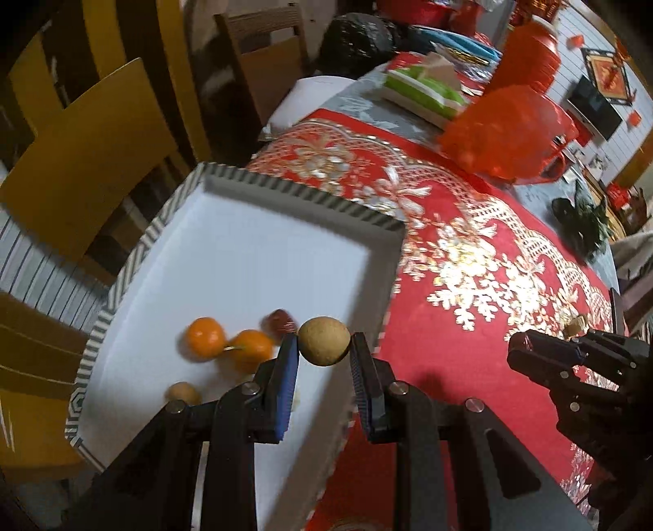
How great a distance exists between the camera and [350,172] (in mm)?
289

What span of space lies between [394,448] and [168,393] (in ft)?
0.647

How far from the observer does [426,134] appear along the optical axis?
1.189 feet

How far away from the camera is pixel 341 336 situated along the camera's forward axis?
0.371ft

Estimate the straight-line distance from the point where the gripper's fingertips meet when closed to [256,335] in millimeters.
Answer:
65

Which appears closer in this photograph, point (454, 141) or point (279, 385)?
point (279, 385)

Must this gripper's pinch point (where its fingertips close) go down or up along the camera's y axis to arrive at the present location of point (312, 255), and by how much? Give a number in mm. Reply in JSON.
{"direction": "up", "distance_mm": 53}

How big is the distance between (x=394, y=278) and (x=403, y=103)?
1.280 ft

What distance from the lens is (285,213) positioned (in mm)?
249

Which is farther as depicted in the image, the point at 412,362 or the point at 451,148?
the point at 451,148

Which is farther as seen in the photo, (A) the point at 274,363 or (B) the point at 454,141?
(B) the point at 454,141

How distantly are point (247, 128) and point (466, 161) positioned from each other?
2.178 feet

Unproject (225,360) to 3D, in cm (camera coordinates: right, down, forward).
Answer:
(-8.2, 7.0, 18.6)

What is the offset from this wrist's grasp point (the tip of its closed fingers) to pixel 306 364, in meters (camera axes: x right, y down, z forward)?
(-0.014, 0.037, 0.062)

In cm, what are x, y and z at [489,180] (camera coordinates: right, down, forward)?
(27.2, -15.5, 32.6)

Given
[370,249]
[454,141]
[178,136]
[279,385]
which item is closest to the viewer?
[279,385]

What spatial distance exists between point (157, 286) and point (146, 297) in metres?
0.017

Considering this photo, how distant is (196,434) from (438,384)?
0.202 metres

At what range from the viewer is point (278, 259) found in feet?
0.750

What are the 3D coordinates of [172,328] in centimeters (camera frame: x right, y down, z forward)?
(-13.7, 4.8, 19.1)

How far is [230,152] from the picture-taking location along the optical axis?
78.6 cm

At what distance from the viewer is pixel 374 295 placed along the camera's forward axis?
0.713 feet

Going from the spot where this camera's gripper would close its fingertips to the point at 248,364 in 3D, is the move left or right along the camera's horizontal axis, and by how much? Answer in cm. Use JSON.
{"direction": "left", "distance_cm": 5.3}

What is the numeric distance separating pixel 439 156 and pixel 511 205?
14.4 centimetres

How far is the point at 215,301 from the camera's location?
0.207m

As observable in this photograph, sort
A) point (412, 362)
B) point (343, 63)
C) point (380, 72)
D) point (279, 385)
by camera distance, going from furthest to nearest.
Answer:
point (343, 63) > point (380, 72) > point (412, 362) > point (279, 385)

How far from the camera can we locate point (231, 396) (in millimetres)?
73
